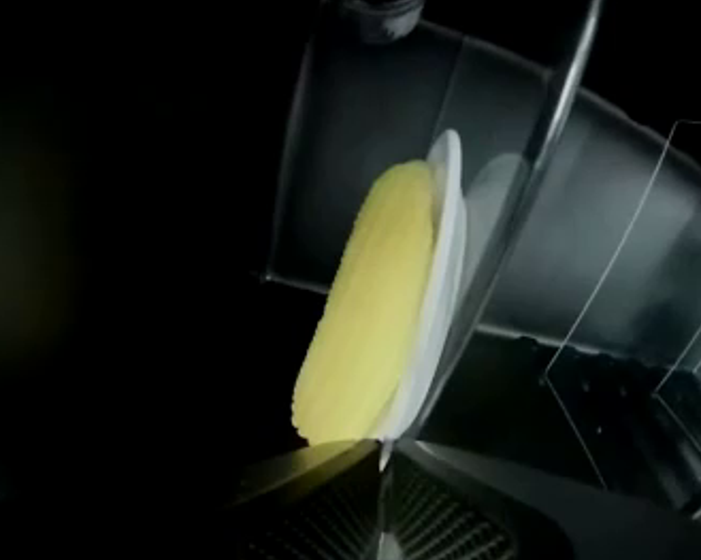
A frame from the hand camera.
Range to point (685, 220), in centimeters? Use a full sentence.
Looking through the camera, point (685, 220) is about 27.9 cm away.
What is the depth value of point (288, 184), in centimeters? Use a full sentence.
In camera coordinates, point (288, 184) has a depth of 31.9 cm.
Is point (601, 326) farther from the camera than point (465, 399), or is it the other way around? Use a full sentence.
Comparing point (601, 326) with point (465, 399), the object at greater depth is point (601, 326).
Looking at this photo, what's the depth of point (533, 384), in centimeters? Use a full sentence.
Judging by eye, point (533, 384) is 29.7 cm from the camera.
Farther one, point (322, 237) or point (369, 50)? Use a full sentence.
When point (322, 237) and point (369, 50) are compared by camera distance, the farther is point (322, 237).
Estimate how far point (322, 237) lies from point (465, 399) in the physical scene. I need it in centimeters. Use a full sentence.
Going straight from point (465, 399) to point (322, 237) covers 21.4 cm.
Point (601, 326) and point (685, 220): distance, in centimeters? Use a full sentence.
The vector from point (601, 326) to point (685, 220) has a length of 18.2 cm.
